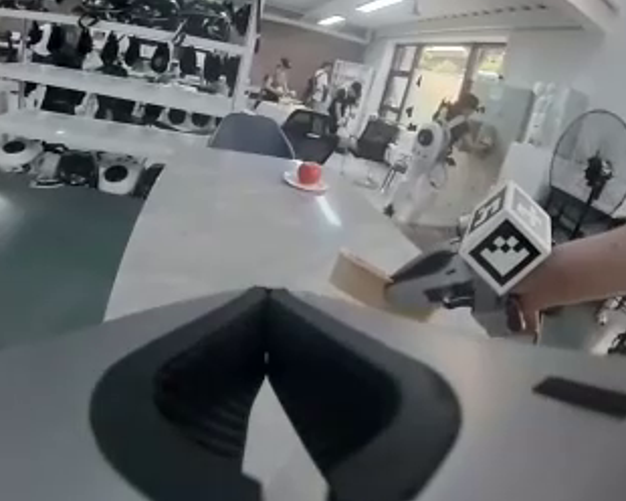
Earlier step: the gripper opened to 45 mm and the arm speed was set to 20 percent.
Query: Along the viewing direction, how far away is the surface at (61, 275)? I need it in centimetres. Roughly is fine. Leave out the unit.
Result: 119
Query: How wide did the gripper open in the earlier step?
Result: The gripper opened to 45 mm.
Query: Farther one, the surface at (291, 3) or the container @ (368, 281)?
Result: surface at (291, 3)
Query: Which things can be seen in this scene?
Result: There is a table with a red object on a white plate, a black gripper, a hand-held device with a marker cube, a tan block-like object, chairs, shelves, a fan and some people.
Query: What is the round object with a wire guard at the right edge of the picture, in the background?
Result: It is a fan.
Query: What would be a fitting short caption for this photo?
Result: Gripper's view of a workshop table
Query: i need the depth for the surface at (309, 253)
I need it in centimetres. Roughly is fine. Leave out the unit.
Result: 68
